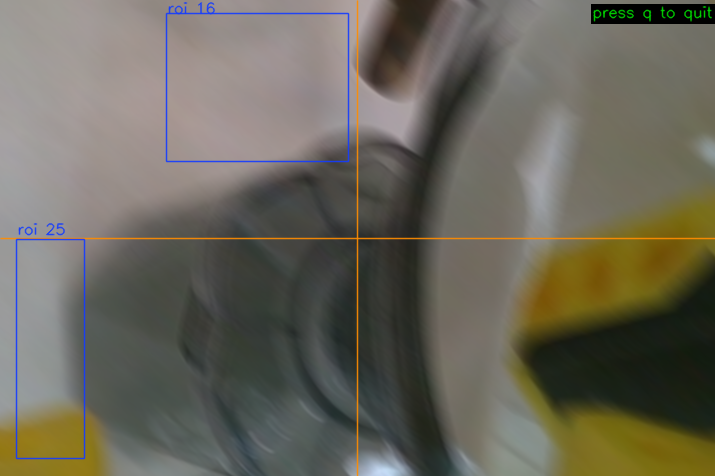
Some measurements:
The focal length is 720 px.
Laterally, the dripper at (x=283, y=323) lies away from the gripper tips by 0.01 m left.
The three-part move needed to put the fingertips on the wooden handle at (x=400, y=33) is 0.03 m right, 0.01 m up and 0.19 m forward.
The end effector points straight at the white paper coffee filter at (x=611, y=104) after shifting 0.05 m right and 0.03 m up.
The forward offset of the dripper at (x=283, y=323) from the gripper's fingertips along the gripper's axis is 0.06 m.
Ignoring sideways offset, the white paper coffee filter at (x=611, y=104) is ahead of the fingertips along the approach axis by 0.04 m.
